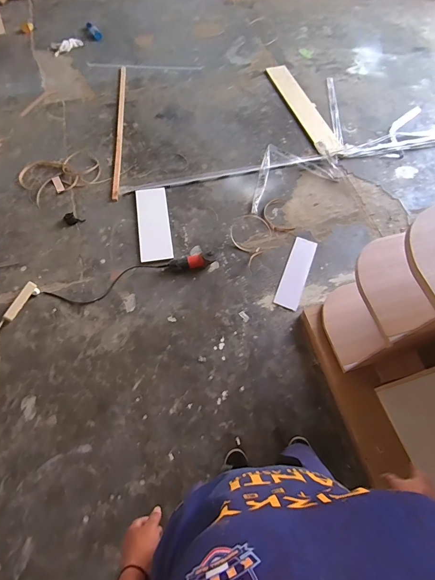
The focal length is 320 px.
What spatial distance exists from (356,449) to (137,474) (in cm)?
86.2

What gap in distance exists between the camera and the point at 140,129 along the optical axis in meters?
2.167

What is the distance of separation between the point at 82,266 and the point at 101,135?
937 mm

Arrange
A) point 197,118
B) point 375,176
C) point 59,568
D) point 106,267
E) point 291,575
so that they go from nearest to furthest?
point 291,575
point 59,568
point 106,267
point 375,176
point 197,118

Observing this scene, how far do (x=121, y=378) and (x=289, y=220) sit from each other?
4.006ft

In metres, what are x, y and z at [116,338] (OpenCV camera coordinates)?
(-0.462, 0.223, 1.488)

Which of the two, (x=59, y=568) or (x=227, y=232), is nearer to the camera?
(x=59, y=568)

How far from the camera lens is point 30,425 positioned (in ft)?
4.256

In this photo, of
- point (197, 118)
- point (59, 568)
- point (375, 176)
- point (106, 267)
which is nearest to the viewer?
point (59, 568)

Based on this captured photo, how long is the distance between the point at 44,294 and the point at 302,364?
1.280m

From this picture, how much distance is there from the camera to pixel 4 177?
1968 millimetres

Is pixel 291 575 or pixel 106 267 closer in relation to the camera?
pixel 291 575

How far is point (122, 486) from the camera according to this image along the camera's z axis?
1.235 m

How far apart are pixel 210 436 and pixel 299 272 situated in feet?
2.976

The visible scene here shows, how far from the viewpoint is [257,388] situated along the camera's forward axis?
1.492 m

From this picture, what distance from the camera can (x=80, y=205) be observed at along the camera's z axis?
6.046ft

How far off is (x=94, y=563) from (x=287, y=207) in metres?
1.806

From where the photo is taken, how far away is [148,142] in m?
2.153

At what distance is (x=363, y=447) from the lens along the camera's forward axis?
1.262 meters

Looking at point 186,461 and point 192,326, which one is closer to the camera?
point 186,461

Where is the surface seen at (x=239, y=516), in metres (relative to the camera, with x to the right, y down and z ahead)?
(0.020, 0.202, 0.291)

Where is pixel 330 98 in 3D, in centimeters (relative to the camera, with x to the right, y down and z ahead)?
(82.1, -138.5, 232.9)

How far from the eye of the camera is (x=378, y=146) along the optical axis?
6.736 feet
